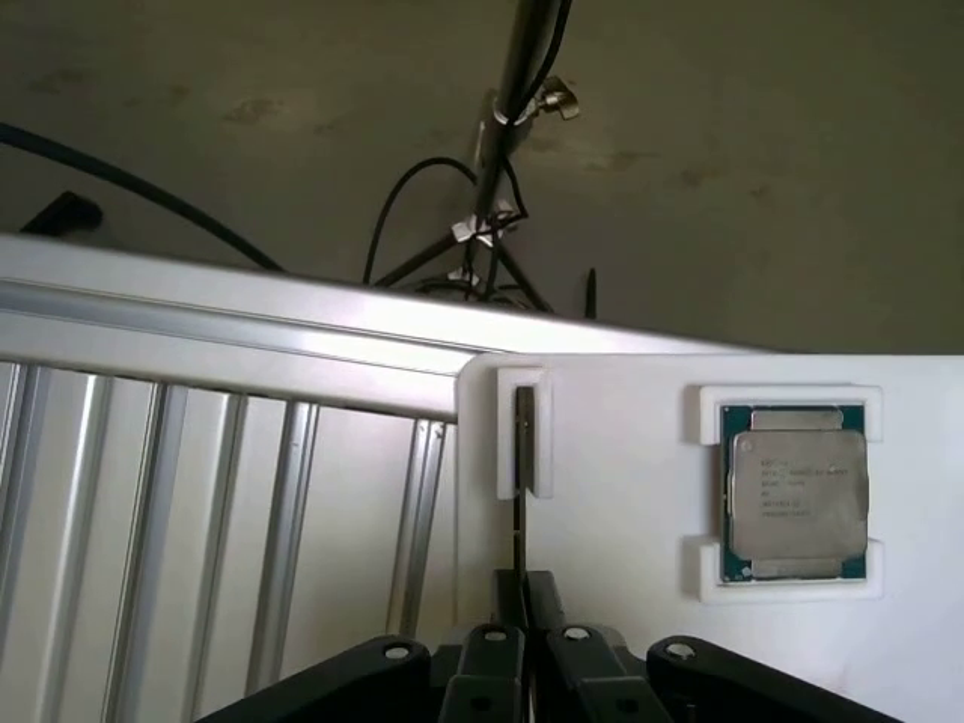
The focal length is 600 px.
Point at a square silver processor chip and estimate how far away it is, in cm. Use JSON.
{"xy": [799, 481], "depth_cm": 17.1}
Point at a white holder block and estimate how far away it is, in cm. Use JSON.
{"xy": [714, 591], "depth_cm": 17.4}
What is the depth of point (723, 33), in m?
1.138
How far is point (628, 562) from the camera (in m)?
0.181
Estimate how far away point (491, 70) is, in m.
1.090
